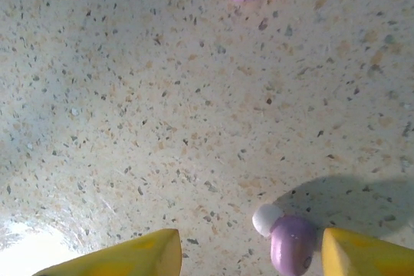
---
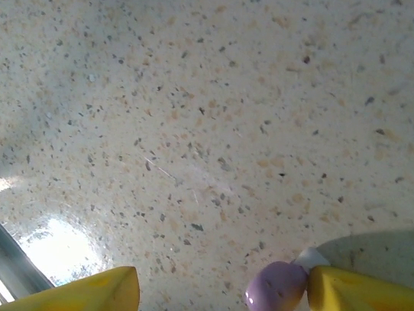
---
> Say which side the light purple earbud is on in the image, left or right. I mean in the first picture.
right
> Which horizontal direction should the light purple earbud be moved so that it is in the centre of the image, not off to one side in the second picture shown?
left
